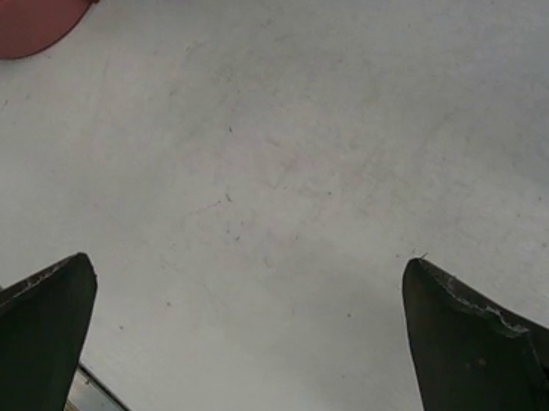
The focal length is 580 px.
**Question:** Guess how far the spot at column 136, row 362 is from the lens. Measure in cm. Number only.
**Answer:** 39

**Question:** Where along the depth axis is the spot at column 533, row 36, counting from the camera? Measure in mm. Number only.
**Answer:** 412

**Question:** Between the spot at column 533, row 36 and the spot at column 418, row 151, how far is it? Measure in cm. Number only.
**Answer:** 12

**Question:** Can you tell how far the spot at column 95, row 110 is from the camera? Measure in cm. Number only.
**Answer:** 49

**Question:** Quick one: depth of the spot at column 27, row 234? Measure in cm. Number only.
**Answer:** 46

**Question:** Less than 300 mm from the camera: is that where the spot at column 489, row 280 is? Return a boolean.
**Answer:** false

